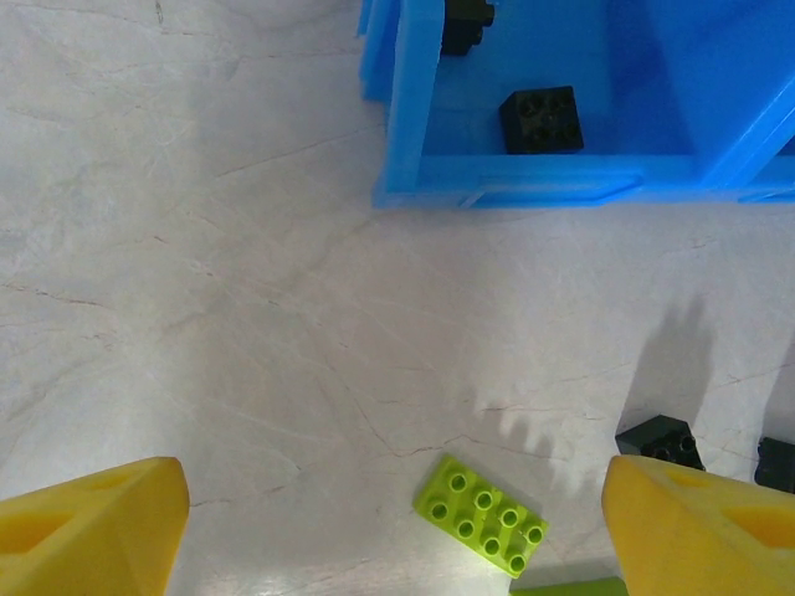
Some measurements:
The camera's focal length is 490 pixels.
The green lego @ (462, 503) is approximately 3 centimetres in width.
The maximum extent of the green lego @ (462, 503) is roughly 7 centimetres.
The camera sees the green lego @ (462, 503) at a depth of 24 centimetres.
